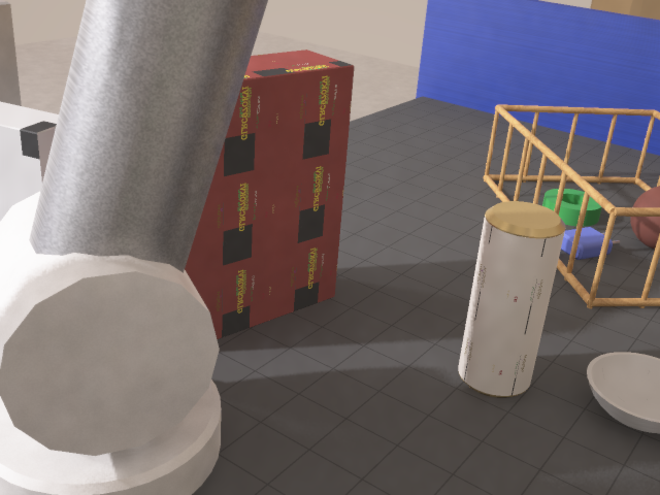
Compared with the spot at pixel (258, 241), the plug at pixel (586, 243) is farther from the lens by 0.178 meters.
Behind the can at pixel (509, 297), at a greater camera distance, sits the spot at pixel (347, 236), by 0.264 meters.
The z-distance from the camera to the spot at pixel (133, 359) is 0.392 meters.
